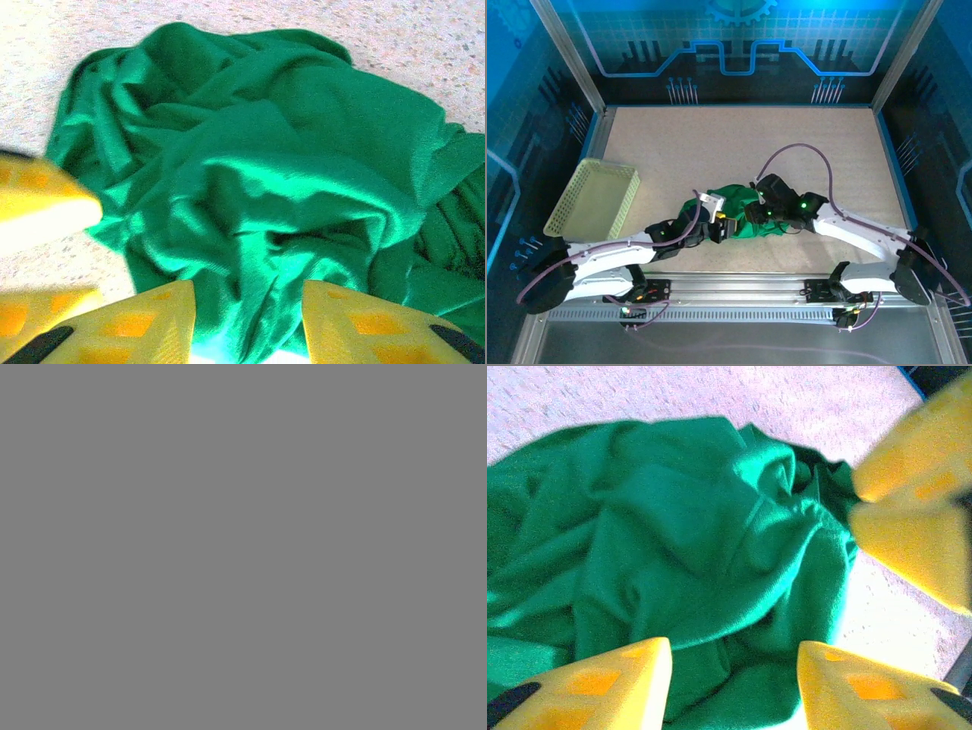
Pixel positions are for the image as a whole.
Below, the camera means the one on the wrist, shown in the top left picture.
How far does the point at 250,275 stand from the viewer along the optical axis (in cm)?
13.7

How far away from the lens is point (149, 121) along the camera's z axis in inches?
7.68

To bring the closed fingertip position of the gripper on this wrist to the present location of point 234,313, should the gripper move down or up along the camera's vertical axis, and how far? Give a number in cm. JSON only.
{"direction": "down", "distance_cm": 2.4}

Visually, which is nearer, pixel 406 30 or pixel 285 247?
pixel 285 247

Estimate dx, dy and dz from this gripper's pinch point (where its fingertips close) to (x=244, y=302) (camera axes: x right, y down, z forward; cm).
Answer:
(-0.1, 2.0, 4.4)

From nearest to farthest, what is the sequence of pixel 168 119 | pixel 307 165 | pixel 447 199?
pixel 307 165, pixel 447 199, pixel 168 119

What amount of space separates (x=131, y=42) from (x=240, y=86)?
0.506ft

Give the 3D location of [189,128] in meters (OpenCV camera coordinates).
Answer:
(-0.035, -0.037, 0.195)

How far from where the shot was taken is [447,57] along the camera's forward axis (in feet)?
0.65

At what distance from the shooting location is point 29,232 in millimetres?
137

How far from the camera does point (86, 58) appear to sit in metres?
0.26

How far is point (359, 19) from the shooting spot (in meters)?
0.22

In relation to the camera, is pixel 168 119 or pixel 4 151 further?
pixel 168 119

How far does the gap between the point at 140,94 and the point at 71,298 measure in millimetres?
137

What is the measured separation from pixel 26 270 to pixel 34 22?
25.1cm

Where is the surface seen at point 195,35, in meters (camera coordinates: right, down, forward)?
(-0.034, -0.104, 0.206)

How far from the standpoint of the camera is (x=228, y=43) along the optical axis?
0.666 ft

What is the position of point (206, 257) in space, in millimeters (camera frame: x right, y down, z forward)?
(-17, 33, 134)

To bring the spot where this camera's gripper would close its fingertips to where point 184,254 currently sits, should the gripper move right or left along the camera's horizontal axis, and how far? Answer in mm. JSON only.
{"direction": "left", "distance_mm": 28}

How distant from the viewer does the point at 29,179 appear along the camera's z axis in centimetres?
12.8

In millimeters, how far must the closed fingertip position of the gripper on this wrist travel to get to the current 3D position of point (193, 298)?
17

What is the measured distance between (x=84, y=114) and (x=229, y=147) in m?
0.14

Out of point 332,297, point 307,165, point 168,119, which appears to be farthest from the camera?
point 168,119

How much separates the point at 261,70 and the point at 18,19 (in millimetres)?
307

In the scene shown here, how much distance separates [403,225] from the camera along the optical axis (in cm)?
13.5

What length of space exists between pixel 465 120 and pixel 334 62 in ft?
0.32

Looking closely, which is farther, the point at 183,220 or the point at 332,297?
the point at 183,220
